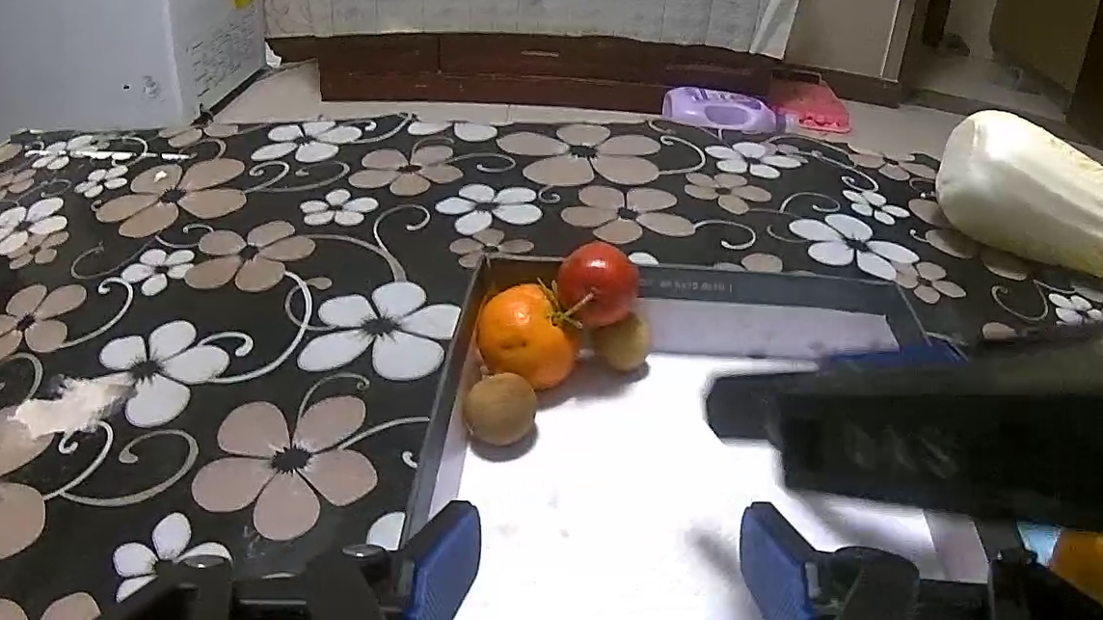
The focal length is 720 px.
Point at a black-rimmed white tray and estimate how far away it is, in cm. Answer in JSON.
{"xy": [807, 300], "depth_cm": 28.9}
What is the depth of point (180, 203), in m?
0.378
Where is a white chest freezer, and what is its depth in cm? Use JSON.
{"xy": [94, 6], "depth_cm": 124.4}
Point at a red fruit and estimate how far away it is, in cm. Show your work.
Pixel: (597, 283)
Edge pixels: (560, 304), (637, 266)
Apparent size = √((637 - 560)² + (304 - 266)²) = 86 px
Physical size ≈ 3.2 cm
Distance from the camera = focal length × physical size / apparent size = 720 × 3.2 / 86 = 26.8 cm
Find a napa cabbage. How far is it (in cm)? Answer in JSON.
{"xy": [1058, 218], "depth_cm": 37.6}
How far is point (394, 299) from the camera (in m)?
0.323
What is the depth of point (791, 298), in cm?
28.8
